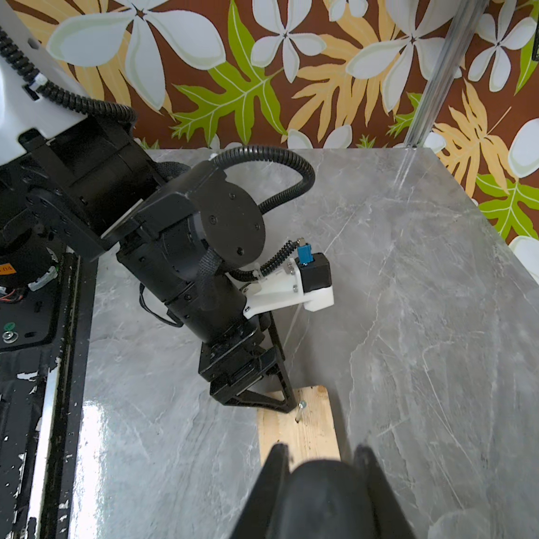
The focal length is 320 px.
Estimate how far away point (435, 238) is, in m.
0.600
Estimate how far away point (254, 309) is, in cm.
30.1
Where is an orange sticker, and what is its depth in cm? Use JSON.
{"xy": [0, 269], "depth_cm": 35.0}
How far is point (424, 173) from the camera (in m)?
0.723
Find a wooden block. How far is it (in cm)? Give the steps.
Position in the image: (311, 438)
Endpoints: (258, 436), (333, 421)
Size in the image = sqrt((333 - 258)**2 + (436 - 421)**2) = 76 px
Real size ~ 7.7 cm
Distance from the camera = focal length * real size / size in the image = 320 * 7.7 / 76 = 32.4 cm
